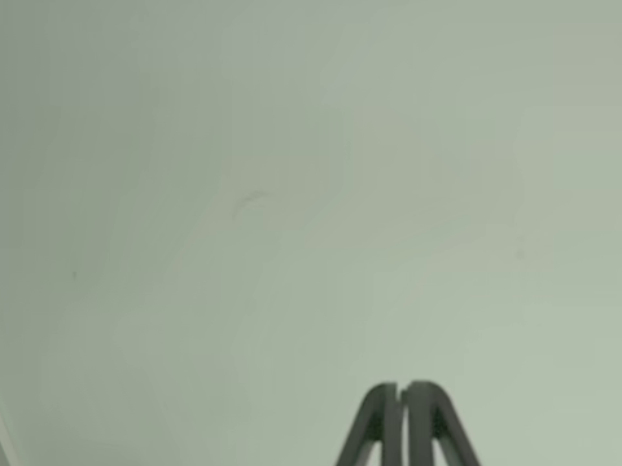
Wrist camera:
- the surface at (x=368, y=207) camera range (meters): 0.574
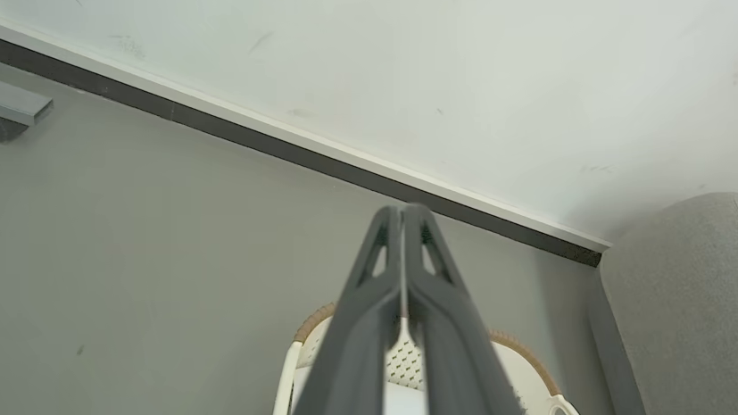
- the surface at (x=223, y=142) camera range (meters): 0.736
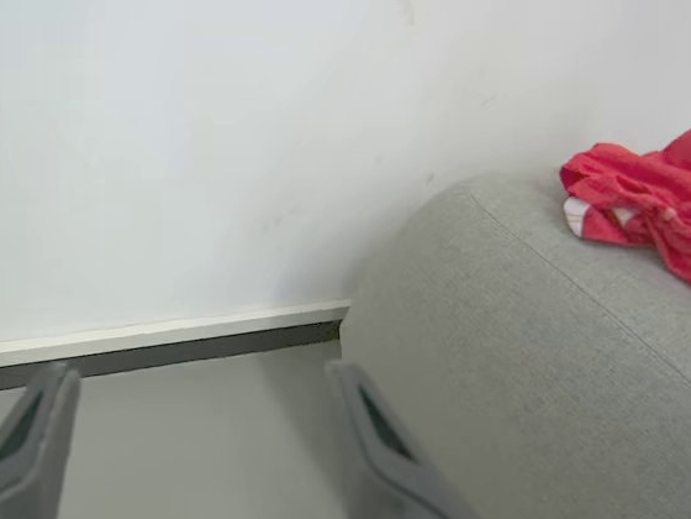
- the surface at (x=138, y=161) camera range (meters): 0.553
